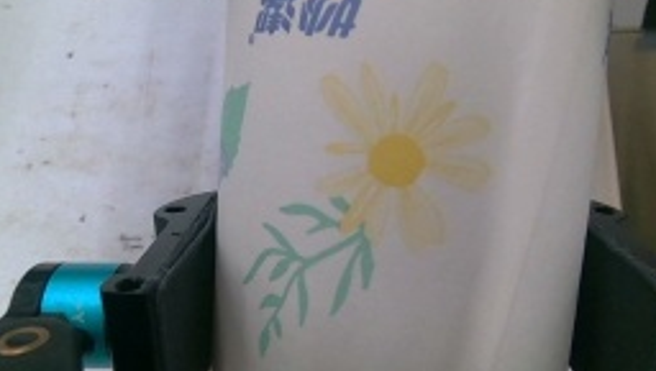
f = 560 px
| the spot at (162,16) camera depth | 229 mm. |
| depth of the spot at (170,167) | 206 mm. |
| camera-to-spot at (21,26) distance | 231 mm. |
